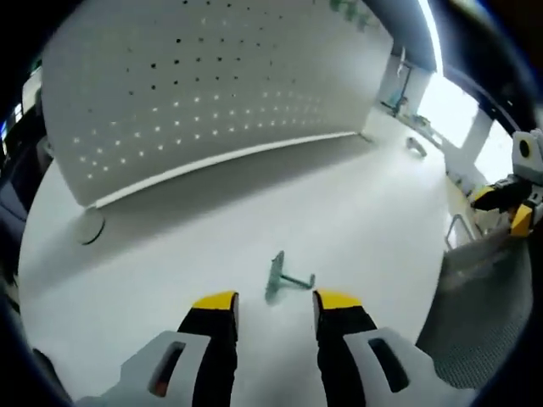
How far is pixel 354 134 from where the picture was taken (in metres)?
0.49

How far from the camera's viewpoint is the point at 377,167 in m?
0.36

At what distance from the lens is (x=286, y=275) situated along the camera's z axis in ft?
0.51

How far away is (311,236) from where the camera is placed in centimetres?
19.4

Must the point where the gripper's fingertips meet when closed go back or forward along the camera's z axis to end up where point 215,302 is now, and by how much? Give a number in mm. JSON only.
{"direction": "back", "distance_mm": 37}

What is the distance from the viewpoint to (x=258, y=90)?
21.5 centimetres

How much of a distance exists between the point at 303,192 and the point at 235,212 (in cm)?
9.9

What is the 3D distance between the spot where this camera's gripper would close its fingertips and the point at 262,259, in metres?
0.04

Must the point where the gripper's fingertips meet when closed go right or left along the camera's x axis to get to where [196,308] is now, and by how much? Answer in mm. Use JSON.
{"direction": "left", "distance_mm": 39}

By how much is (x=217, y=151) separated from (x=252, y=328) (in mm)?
230

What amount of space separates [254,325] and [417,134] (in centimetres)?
183.7

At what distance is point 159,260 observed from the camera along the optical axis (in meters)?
0.14

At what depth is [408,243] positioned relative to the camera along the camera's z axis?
21.2 centimetres

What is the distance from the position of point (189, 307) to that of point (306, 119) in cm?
35.0

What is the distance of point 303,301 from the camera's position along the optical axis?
14.3 centimetres

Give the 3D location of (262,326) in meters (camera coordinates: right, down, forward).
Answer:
(-0.009, 0.096, 0.122)

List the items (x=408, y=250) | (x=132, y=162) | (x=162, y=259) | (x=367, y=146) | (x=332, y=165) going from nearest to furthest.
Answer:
1. (x=162, y=259)
2. (x=132, y=162)
3. (x=408, y=250)
4. (x=332, y=165)
5. (x=367, y=146)

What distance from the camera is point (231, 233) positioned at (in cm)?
18.0

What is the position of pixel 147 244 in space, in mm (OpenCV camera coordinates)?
(-129, 38, 148)

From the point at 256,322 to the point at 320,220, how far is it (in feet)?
0.45

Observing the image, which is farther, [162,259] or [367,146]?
[367,146]

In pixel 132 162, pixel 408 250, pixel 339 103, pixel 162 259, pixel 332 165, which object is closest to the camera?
pixel 162 259

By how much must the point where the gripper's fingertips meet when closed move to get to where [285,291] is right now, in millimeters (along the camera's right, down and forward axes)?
(13, 23, 23)

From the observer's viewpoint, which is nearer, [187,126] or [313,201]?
[187,126]

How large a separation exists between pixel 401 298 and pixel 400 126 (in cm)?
144.7

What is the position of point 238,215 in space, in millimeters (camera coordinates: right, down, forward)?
(-39, 9, 197)
